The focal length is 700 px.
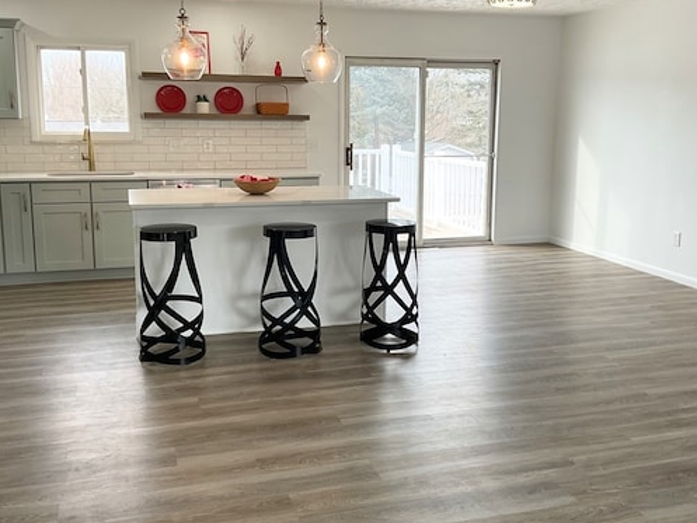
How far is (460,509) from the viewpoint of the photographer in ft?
8.36

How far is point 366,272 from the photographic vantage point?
4787mm

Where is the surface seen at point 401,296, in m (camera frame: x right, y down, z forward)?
(0.41, 0.27, 5.48)

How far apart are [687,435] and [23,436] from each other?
9.57 feet

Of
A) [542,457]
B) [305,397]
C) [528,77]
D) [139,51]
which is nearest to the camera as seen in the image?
[542,457]

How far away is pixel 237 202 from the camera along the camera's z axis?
4184mm

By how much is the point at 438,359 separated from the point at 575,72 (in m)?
4.58

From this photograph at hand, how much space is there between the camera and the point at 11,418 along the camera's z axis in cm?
328

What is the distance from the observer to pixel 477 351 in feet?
14.0

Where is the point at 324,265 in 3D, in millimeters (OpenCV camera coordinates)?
(-158, 26, 4690)

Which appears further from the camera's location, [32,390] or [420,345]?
[420,345]

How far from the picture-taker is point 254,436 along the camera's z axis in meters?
3.11

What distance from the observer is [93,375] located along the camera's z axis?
12.6 ft

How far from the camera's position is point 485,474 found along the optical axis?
9.17 feet

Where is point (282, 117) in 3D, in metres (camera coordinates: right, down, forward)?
(-0.63, -1.39, 6.73)

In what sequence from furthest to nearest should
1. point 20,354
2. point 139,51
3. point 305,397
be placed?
1. point 139,51
2. point 20,354
3. point 305,397

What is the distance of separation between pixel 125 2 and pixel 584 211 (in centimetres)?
499

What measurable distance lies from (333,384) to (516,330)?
154 cm

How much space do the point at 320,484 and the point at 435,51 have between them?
5559mm

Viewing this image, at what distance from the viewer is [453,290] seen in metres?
5.74

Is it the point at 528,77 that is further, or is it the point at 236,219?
the point at 528,77

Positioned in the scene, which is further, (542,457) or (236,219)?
(236,219)

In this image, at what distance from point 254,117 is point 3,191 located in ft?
7.48
